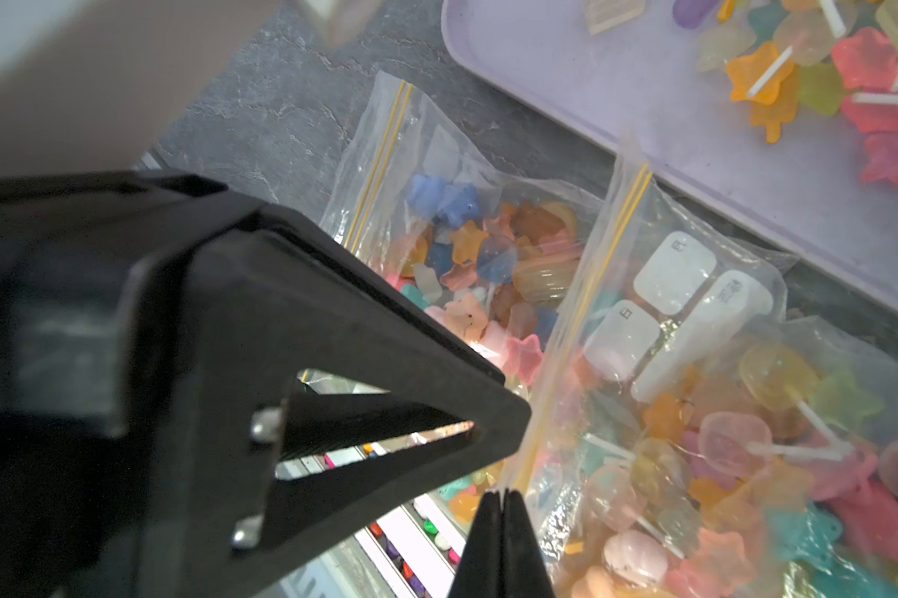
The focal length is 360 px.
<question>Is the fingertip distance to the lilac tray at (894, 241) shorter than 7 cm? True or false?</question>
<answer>false</answer>
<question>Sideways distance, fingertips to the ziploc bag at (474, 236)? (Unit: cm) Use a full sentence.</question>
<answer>To line the gripper up with the ziploc bag at (474, 236), it needs to move 1.1 cm left.</answer>
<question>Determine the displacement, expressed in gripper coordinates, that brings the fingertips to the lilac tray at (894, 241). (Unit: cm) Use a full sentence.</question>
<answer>It's 14.4 cm right, 5.1 cm up and 6.6 cm forward in the gripper's frame.</answer>
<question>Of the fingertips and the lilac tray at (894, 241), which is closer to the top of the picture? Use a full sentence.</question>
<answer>The lilac tray at (894, 241) is nearer the top of the picture than the fingertips.</answer>
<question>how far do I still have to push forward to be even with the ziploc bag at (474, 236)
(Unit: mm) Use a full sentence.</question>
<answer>The approach depth from the fingertips to the ziploc bag at (474, 236) is about 113 mm.</answer>
